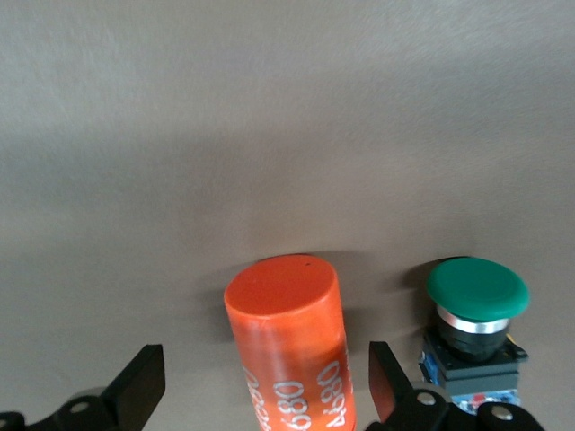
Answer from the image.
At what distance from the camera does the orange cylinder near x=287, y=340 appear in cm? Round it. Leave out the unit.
12
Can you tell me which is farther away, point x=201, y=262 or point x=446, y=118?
point x=201, y=262
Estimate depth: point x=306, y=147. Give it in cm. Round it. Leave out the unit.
14
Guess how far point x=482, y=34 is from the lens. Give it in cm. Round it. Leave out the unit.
13
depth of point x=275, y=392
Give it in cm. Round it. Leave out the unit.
13
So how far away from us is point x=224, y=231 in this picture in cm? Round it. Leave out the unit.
15
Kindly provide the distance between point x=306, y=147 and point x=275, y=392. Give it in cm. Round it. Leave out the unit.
10
